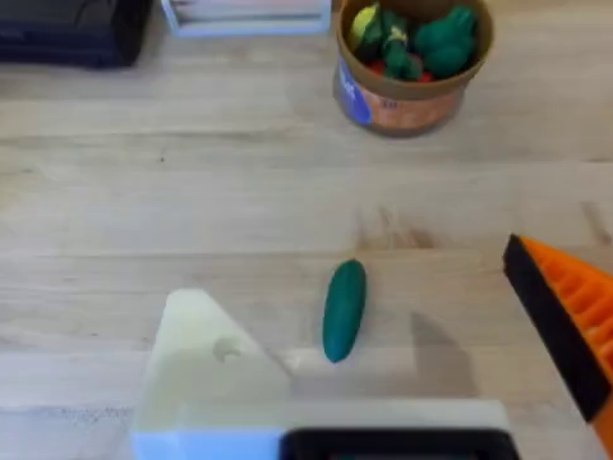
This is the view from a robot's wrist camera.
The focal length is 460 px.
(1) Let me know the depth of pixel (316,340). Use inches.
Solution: 16.4 inches
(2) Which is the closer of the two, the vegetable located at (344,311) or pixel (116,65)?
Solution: The vegetable located at (344,311)
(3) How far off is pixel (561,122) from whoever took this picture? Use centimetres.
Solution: 49.9 centimetres
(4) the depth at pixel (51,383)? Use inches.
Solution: 15.9 inches
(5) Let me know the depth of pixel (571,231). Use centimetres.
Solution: 45.3 centimetres
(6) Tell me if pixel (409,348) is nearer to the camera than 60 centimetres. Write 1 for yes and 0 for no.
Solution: 1
